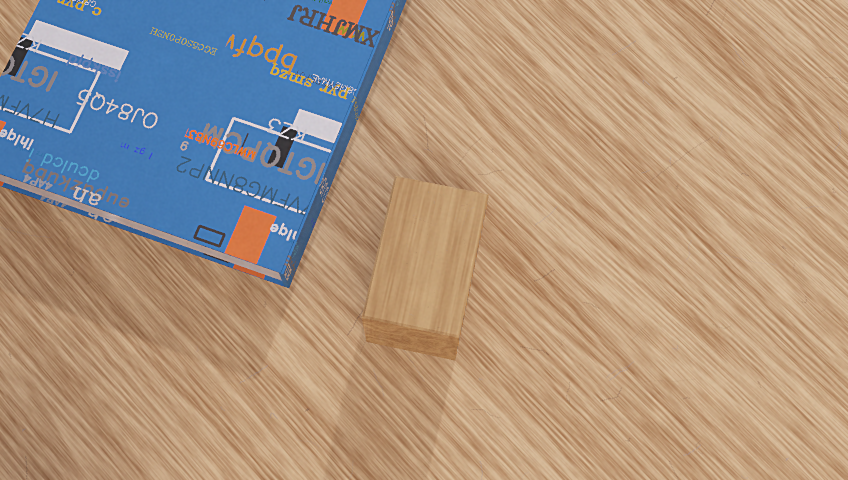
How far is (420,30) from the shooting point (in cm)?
53.4

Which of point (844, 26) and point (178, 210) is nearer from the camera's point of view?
point (178, 210)

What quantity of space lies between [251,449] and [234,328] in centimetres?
5.2

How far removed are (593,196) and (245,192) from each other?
153mm

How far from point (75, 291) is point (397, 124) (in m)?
0.159

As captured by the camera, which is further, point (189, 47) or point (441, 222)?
point (189, 47)

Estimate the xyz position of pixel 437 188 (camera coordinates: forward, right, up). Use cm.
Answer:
(46.1, 0.5, 2.1)

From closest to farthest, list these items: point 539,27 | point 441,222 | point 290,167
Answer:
point 441,222 → point 290,167 → point 539,27

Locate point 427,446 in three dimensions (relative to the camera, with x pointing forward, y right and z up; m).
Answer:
(0.477, 0.001, -0.086)

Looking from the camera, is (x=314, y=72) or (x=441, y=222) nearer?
(x=441, y=222)

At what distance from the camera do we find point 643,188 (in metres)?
0.512

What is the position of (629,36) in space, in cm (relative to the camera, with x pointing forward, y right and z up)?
(53.4, 9.6, 9.5)

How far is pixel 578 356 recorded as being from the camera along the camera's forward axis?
1.604ft

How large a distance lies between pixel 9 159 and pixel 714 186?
307mm

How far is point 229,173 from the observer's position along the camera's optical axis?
0.487 metres

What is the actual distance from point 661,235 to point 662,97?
6.6 centimetres

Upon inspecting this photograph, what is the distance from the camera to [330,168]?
0.497m

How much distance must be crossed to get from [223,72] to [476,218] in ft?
0.437

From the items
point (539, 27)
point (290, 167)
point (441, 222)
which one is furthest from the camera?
point (539, 27)

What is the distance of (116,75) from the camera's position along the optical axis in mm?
500

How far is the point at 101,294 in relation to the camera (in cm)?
49.6

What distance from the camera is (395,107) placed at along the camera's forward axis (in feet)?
1.714

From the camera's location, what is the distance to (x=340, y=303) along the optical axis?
1.624 ft
